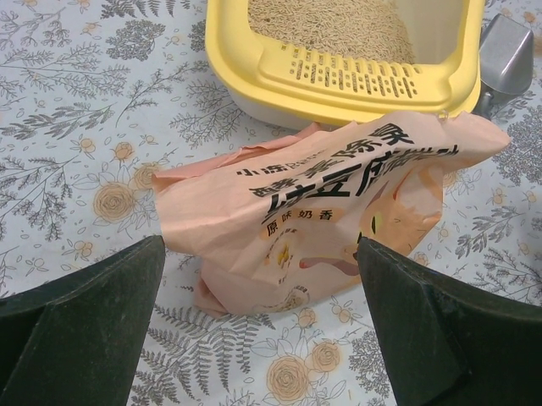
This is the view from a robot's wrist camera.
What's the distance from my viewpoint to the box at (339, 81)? Around 297 millimetres.
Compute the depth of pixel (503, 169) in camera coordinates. Around 408 millimetres.
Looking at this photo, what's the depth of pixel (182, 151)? Around 355 millimetres.
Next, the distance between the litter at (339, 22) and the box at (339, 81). Around 150 millimetres.
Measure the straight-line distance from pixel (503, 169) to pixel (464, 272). Around 150 millimetres.
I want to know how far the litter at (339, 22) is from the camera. Around 397 millimetres.
